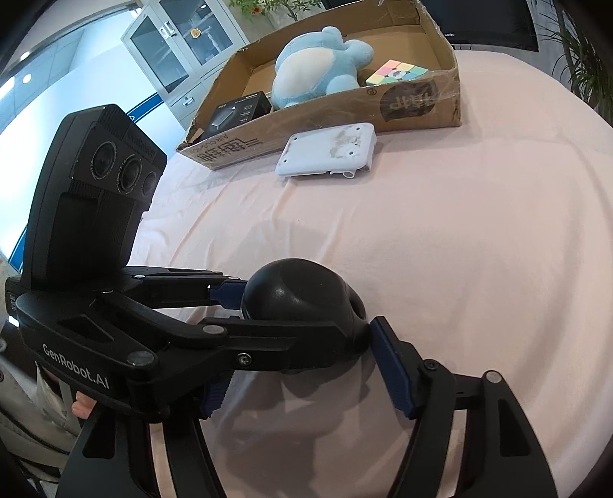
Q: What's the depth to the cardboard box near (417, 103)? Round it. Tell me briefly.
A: 7 inches, roughly.
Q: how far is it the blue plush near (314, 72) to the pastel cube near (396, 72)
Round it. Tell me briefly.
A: About 4 inches apart.
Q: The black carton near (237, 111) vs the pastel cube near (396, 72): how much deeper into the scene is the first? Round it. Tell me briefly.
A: 5 inches more distance.
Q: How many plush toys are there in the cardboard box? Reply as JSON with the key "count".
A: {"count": 1}
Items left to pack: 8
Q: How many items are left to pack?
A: 8 items
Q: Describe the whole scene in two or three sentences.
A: A table covered with a pale pink cloth has an open cardboard box at the far side, with a plush toy, a colourful puzzle cube and a small dark box inside it. A white device lies in front of the cardboard box. Closer to the camera, black gripper parts surround a rounded object, and a glass-fronted cabinet stands in the background.
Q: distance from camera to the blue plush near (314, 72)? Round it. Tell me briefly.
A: I'd estimate 9 inches.
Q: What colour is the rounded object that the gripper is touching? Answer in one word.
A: Black
